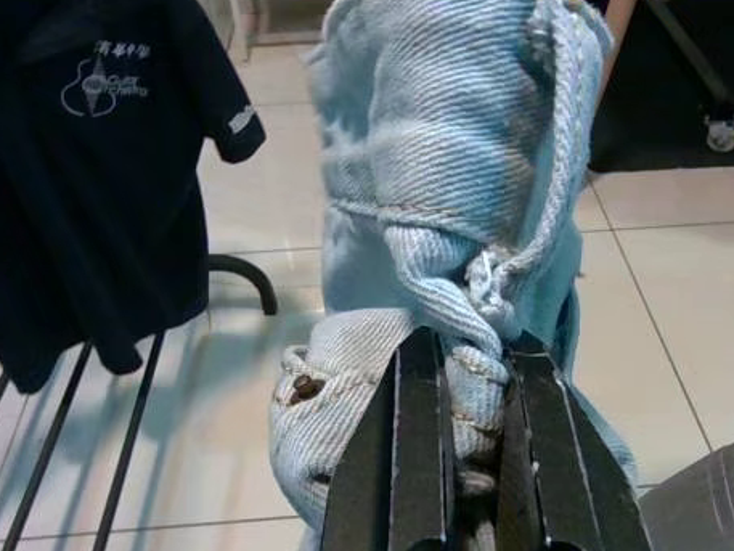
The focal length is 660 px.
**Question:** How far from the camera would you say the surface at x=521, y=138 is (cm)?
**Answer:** Maybe 9.5 cm.

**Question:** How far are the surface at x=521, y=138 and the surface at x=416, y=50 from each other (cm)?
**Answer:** About 2.1 cm apart.

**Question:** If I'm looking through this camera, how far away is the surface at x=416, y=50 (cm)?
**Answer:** About 9.8 cm.

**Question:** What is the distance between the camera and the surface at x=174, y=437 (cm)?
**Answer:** Close to 104.5 cm.

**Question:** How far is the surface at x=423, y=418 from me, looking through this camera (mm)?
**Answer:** I'd say 77 mm.

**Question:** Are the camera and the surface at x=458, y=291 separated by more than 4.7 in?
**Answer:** No.

